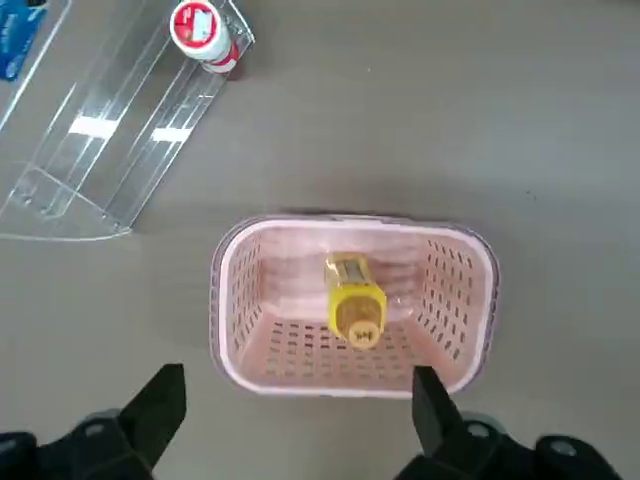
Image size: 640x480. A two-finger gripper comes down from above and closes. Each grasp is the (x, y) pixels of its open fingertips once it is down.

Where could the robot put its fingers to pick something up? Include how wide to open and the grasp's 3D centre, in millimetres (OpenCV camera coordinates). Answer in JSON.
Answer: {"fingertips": [[330, 339], [396, 319]], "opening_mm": 70, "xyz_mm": [42, 85, 393]}

